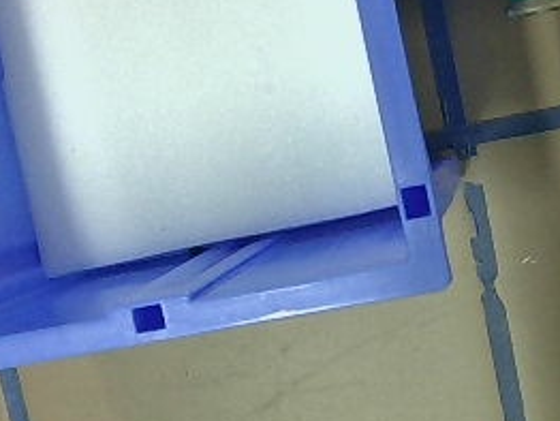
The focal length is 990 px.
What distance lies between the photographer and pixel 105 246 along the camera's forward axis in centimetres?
44.8

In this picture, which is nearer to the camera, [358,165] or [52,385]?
[358,165]

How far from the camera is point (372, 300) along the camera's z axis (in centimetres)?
32.2

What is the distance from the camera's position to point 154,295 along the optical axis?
1.152 feet

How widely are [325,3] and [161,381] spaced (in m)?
0.201

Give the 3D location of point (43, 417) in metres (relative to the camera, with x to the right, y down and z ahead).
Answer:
(-0.116, 0.103, 0.509)

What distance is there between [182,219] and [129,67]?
0.068 metres

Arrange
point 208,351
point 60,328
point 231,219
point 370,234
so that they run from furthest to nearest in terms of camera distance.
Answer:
point 208,351 > point 231,219 > point 370,234 > point 60,328

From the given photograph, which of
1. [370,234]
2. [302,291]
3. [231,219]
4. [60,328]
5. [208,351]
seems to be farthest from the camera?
[208,351]

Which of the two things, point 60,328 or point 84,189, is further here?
point 84,189

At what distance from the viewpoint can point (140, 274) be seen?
1.424 ft

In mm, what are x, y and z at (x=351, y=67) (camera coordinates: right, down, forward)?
(30, -60, 416)

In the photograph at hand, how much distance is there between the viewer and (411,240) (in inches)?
12.48

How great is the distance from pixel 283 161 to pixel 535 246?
12.1 cm

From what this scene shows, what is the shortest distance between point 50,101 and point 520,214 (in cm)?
21.2

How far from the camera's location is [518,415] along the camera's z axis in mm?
451

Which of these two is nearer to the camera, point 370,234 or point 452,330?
point 370,234

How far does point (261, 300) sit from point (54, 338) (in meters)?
0.074

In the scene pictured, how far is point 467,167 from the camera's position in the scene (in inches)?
17.44

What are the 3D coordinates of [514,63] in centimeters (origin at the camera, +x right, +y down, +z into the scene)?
(10.3, -6.6, 43.2)

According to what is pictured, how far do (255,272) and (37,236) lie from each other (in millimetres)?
130

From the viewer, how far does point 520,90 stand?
0.433m

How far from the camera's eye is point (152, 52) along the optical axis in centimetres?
43.5
